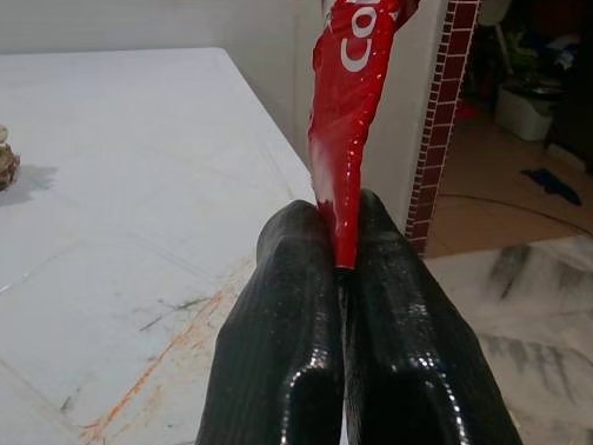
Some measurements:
Prompt: Camera distance of the red Colgate tube at (362, 47)?
A: 22 mm
B: 88 mm
C: 44 mm
D: 174 mm
Response: B: 88 mm

Prompt: I'd like the distance from the camera to the spot at (425, 196).
A: 500 mm
B: 1081 mm
Response: B: 1081 mm

Prompt: Depth reading at the spot at (59, 154)?
A: 420 mm
B: 873 mm
Response: A: 420 mm

Prompt: Has the spot at (230, 356) got more than 20 mm of space between it and the camera?
A: No
B: Yes
Response: B: Yes

Prompt: How far into the scene is the spot at (444, 153), counting from the camera?
A: 632 mm
B: 1698 mm
C: 1036 mm
D: 2784 mm
Response: C: 1036 mm

